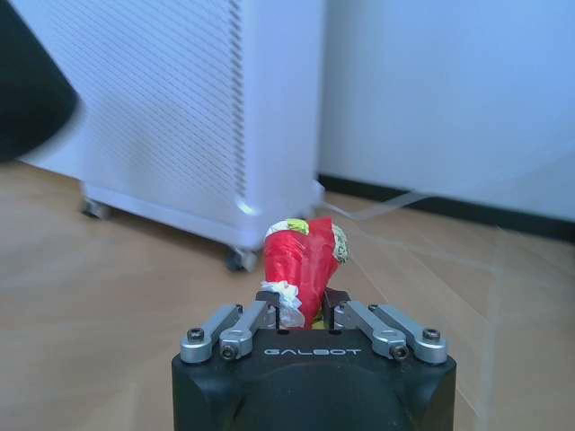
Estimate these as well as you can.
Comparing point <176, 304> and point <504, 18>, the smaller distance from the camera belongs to point <176, 304>.
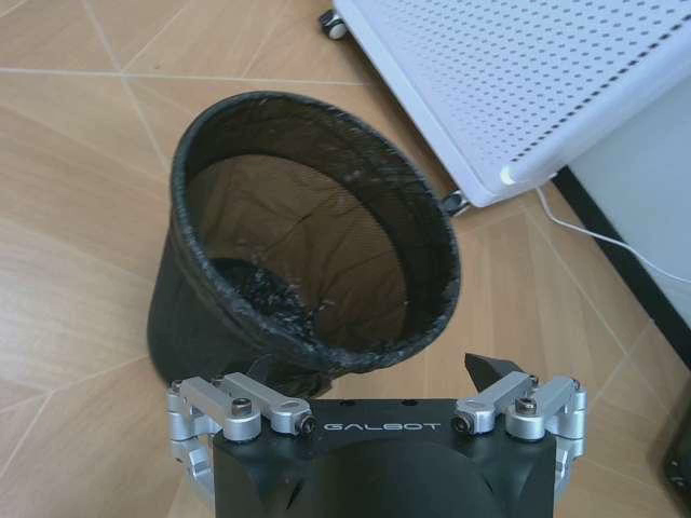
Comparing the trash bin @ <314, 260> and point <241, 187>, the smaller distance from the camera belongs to point <241, 187>.
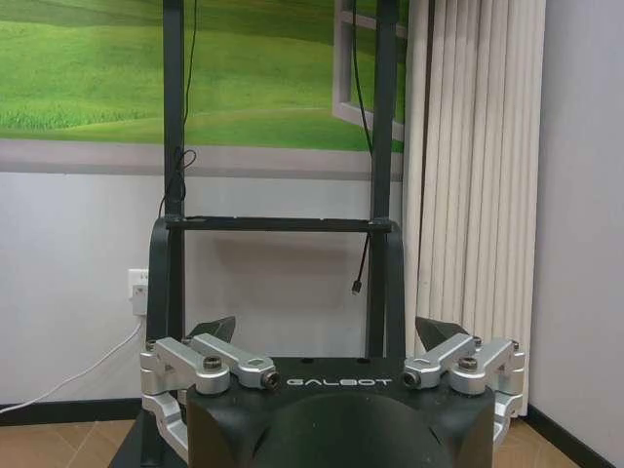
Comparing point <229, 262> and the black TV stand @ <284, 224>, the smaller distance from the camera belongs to the black TV stand @ <284, 224>.
